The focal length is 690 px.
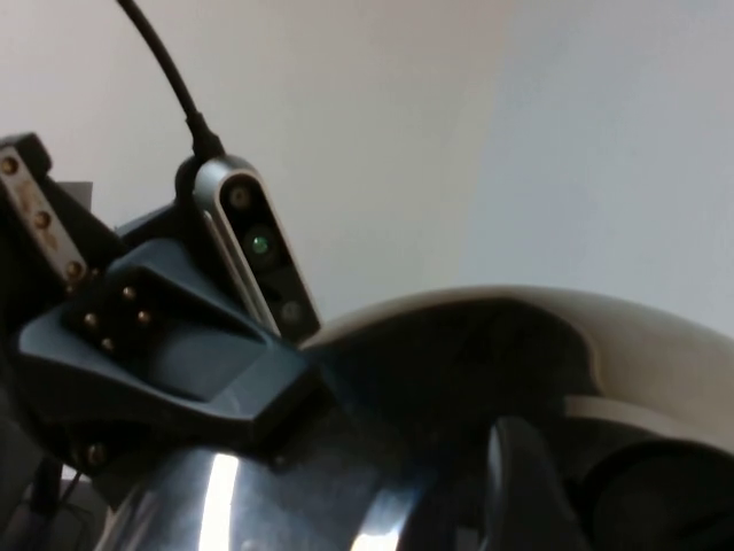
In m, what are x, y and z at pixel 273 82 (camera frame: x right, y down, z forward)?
(-0.104, -0.237, 0.795)

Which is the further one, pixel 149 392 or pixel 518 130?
pixel 518 130

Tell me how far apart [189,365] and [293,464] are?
42 millimetres

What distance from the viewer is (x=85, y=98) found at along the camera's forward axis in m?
0.801

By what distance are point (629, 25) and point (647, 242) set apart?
0.693 ft

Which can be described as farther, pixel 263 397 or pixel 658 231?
pixel 658 231

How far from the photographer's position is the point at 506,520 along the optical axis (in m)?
0.085

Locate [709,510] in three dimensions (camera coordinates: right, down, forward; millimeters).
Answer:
(58, 37, 119)

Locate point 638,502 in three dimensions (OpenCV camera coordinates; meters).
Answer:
(0.047, 0.036, 0.120)

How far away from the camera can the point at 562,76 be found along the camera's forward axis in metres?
0.707

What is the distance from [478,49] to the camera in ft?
2.499

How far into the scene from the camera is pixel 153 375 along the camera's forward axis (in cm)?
16.3

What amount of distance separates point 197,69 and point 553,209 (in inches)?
16.98

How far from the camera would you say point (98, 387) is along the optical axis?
0.519 feet

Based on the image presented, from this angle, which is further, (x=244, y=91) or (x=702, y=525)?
(x=244, y=91)

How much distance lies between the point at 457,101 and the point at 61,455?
0.660m

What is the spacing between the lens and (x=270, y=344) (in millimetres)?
161

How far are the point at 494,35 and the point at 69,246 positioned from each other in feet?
2.185

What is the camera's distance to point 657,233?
69.9cm

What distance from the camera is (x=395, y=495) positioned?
0.124 metres

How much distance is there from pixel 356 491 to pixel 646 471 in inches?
1.99
